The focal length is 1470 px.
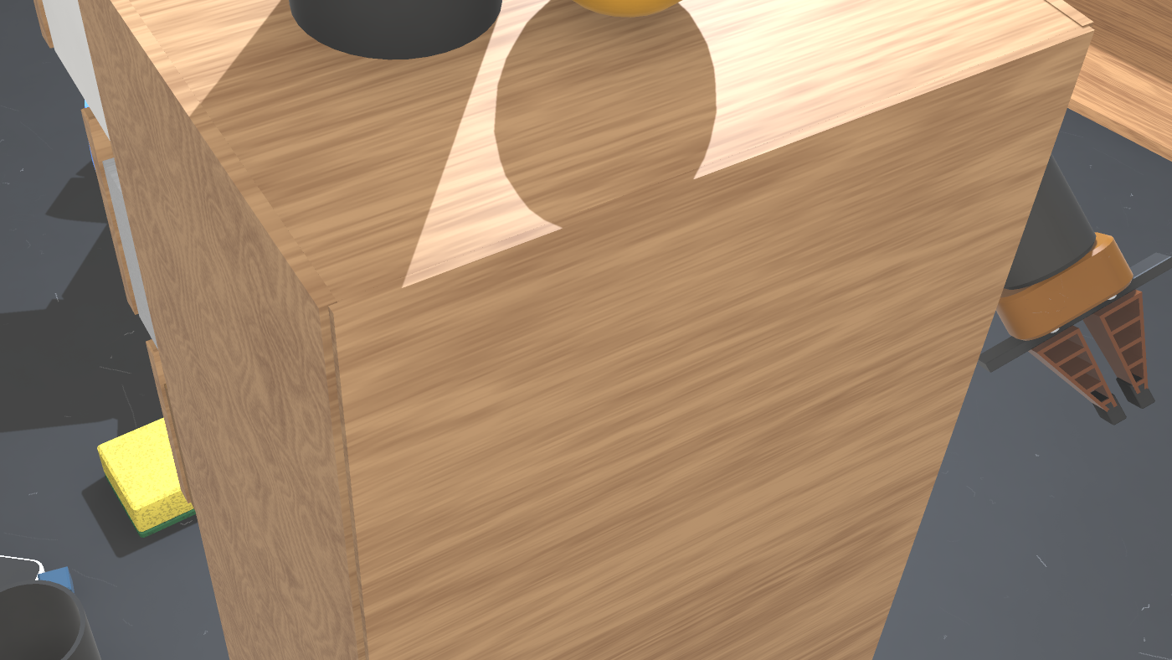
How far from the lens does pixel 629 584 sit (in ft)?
2.033

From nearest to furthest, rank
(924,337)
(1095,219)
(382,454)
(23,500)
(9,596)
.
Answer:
(382,454)
(924,337)
(9,596)
(23,500)
(1095,219)

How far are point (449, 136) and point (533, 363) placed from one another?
0.079 m

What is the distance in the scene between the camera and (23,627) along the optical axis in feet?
3.089

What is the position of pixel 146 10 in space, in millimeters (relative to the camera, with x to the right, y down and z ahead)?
(-154, -112, 514)

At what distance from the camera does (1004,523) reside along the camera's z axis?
3.599ft

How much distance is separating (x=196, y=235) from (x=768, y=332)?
21.3 centimetres

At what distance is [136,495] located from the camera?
3.384ft

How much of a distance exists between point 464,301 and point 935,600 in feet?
2.288

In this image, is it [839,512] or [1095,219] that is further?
[1095,219]

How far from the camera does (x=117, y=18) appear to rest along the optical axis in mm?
517

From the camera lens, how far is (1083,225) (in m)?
0.759

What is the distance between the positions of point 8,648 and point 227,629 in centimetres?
17.8

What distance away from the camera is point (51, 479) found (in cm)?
108.1

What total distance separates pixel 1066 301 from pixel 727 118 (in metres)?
0.346

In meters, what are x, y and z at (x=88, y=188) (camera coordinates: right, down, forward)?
(-0.444, -0.126, 1.308)

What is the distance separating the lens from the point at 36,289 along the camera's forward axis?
1217mm

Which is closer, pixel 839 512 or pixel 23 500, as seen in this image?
pixel 839 512

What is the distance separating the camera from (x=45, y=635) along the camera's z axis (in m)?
0.954

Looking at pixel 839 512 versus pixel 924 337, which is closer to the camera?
pixel 924 337

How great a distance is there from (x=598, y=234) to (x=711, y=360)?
10.2cm

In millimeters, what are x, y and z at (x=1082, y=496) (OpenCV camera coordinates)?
(379, 127, 1119)

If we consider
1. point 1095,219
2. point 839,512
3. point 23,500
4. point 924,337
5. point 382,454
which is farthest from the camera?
point 1095,219
